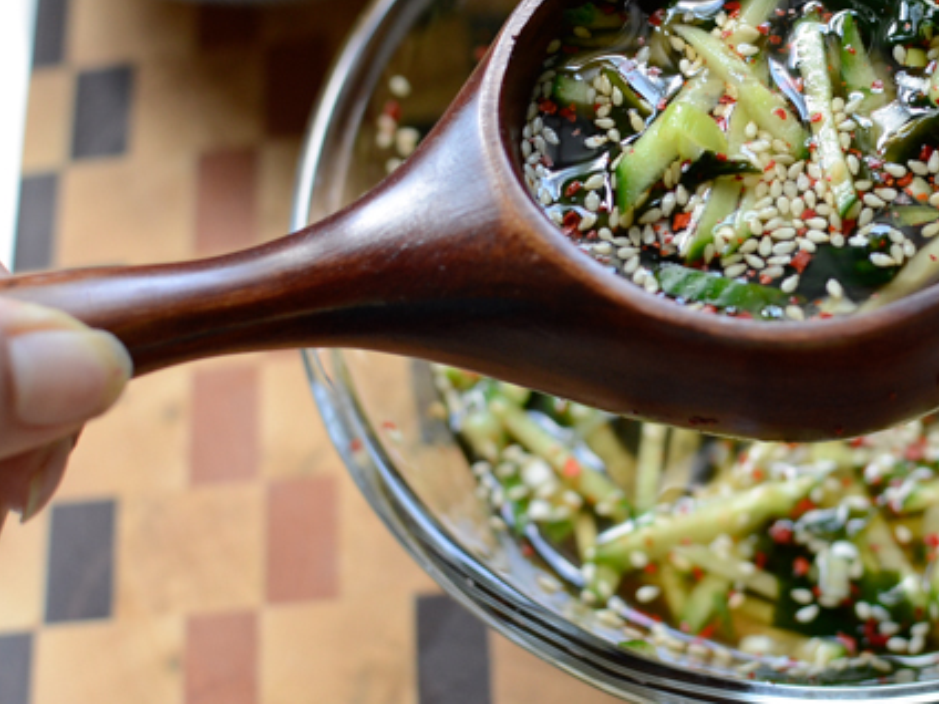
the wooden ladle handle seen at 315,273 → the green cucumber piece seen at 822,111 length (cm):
7.2
